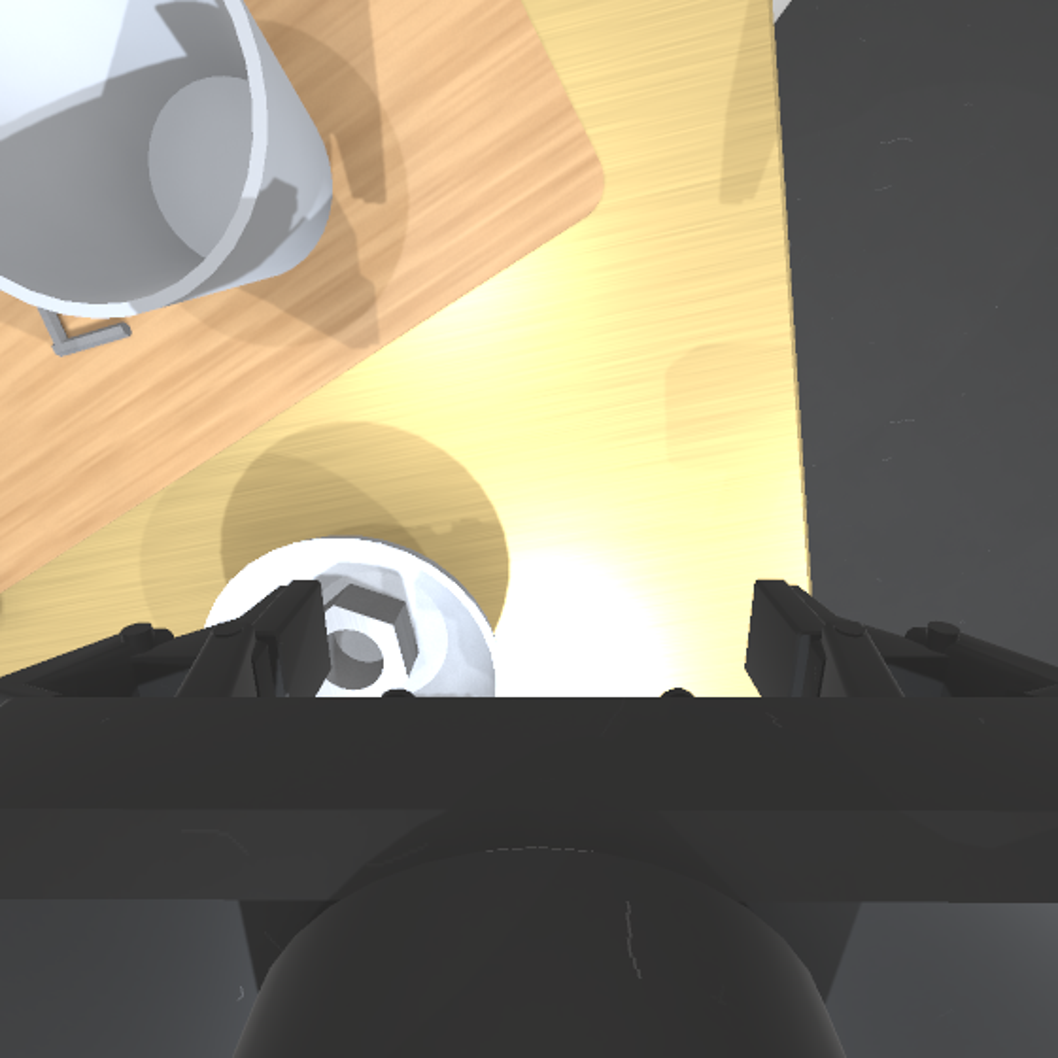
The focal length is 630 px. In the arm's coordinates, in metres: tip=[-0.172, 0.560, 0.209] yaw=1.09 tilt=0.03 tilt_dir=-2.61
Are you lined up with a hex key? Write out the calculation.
Hex key: pixel (80, 341)
Spot straight below the gripper: (543, 491)
Error right in the picture ≈ -0.159 m
Error up in the picture ≈ 0.055 m
Picture right, in the arm's axes = (cos(yaw), sin(yaw)) = (cos(1.09), sin(1.09)) = (0.462, 0.887)
Picture up, in the arm's axes = (-sin(yaw), cos(yaw)) = (-0.887, 0.462)
Move = error right × picture right + error up × picture up = -0.159 × (0.462, 0.887) + 0.055 × (-0.887, 0.462) = (-0.122, -0.116) m
Goal = tip + move = (-0.172, 0.560) + (-0.122, -0.116) = (-0.294, 0.444) m
Length of the move = √((-0.122)² + (-0.116)²) = 0.168 m
Lined up (within 0.02 m)? 0.168 ≥ 0.02, so no
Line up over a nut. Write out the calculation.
Nut: pixel (384, 628)
Spot straight below the gripper: (543, 491)
Error right in the picture ≈ -0.056 m
Error up in the picture ≈ -0.044 m
Picture right, in the arm's axes = (cos(yaw), sin(yaw)) = (cos(1.09), sin(1.09)) = (0.462, 0.887)
Picture up, in the arm's axes = (-sin(yaw), cos(yaw)) = (-0.887, 0.462)
Move = error right × picture right + error up × picture up = -0.056 × (0.462, 0.887) + (-0.044) × (-0.887, 0.462) = (0.013, -0.070) m
Goal = tip + move = (-0.172, 0.560) + (0.013, -0.070) = (-0.159, 0.490) m
Length of the move = √(0.013² + (-0.070)²) = 0.071 m
Lined up before moving (within 0.02 m)? 0.071 ≥ 0.02, so no
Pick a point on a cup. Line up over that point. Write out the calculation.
Cup: pixel (150, 155)
Spot straight below the gripper: (543, 491)
Error right in the picture ≈ -0.124 m
Error up in the picture ≈ 0.110 m
Picture right, in the arm's axes = (cos(yaw), sin(yaw)) = (cos(1.09), sin(1.09)) = (0.462, 0.887)
Picture up, in the arm's axes = (-sin(yaw), cos(yaw)) = (-0.887, 0.462)
Move = error right × picture right + error up × picture up = -0.124 × (0.462, 0.887) + 0.110 × (-0.887, 0.462) = (-0.155, -0.059) m
Goal = tip + move = (-0.172, 0.560) + (-0.155, -0.059) = (-0.327, 0.501) m
Length of the move = √((-0.155)² + (-0.059)²) = 0.166 m
Lined up before moving (within 0.02 m)? 0.166 ≥ 0.02, so no
